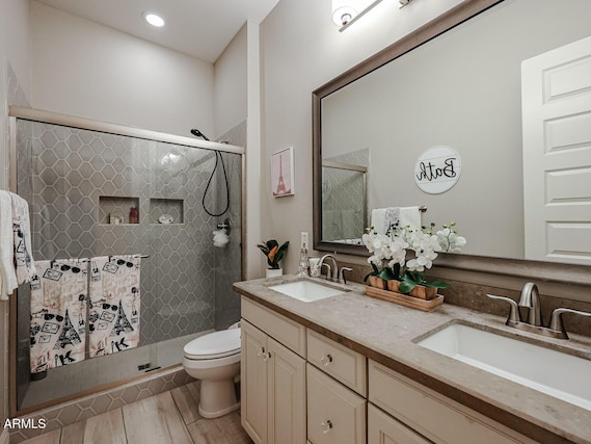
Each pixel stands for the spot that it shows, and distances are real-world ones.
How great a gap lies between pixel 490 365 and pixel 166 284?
236 centimetres

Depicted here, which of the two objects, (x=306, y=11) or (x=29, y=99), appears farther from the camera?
(x=29, y=99)

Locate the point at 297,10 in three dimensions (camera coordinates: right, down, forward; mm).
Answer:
(18, -1492, 1990)

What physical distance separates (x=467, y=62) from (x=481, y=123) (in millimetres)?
256

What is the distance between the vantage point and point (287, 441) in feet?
3.81

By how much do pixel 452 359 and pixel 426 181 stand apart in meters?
0.77

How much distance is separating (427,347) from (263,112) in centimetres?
215

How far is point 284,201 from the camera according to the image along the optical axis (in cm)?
215

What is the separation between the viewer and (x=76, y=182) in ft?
6.77

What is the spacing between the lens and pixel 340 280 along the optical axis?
157cm

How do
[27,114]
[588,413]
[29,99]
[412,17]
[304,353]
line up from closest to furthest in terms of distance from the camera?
1. [588,413]
2. [304,353]
3. [412,17]
4. [27,114]
5. [29,99]

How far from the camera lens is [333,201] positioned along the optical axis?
66.9 inches

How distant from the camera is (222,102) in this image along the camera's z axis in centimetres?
293

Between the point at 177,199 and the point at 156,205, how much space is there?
0.56 feet

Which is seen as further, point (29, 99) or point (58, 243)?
point (29, 99)

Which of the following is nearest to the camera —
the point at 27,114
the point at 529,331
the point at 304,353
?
the point at 529,331

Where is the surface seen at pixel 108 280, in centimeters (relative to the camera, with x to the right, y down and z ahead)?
(-124, 39, 191)

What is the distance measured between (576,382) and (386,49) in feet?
4.74

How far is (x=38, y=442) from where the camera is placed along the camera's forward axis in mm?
1611

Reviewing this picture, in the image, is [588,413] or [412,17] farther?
[412,17]

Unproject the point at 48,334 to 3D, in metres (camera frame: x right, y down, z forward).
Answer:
(-1.47, 0.67, 1.72)

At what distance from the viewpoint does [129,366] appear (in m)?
2.12

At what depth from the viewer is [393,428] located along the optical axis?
744 mm
